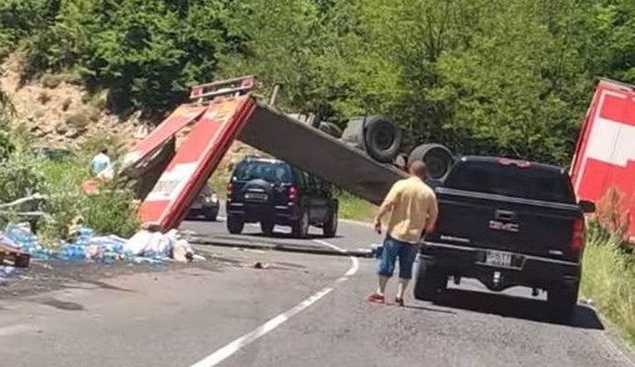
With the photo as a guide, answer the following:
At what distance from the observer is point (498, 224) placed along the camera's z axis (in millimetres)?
16938

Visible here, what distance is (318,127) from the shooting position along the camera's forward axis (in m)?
27.7

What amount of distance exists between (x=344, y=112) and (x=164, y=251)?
31971 millimetres

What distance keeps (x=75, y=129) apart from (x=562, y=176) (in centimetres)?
4605

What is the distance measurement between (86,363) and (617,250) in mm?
14436

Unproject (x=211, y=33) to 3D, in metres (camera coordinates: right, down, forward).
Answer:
(-5.08, -7.16, 61.22)

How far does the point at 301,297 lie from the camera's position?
16672 millimetres

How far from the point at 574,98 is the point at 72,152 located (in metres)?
25.9

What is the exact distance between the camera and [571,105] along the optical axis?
4875 cm

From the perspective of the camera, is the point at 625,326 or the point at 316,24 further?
the point at 316,24

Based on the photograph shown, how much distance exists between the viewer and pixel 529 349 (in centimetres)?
1355

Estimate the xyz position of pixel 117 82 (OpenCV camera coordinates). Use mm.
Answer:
(-9666, -4899, 62000)

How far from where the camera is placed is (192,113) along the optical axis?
2658 cm

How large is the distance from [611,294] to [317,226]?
53.4 feet

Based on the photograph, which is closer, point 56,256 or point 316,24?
point 56,256

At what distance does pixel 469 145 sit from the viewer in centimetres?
5088

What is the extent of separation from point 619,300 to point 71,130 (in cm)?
4657

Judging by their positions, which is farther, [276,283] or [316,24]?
[316,24]

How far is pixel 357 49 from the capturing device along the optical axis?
5278cm

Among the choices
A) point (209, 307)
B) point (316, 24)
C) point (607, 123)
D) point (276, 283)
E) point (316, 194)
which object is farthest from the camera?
point (316, 24)

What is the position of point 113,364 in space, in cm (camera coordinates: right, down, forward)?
(-168, 149, 1054)

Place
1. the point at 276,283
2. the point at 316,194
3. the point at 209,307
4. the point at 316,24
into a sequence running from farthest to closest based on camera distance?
the point at 316,24
the point at 316,194
the point at 276,283
the point at 209,307

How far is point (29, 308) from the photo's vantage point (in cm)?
1368
